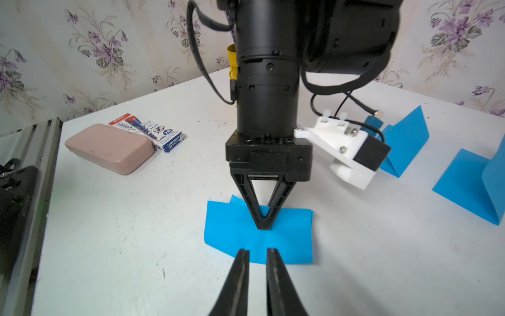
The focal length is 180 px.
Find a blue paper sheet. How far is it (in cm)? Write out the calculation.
Location: (232, 233)
Edge pixels: (205, 222), (311, 241)
Size in pixels = sqrt((311 - 205)^2 + (241 - 222)^2) = 108 px
Real size ≈ 12.6 cm
Depth = focal length * real size / size in pixels = 180 * 12.6 / 108 = 21.0 cm
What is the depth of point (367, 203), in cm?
22.8
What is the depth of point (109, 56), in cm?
47.7
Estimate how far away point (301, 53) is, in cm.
14.2
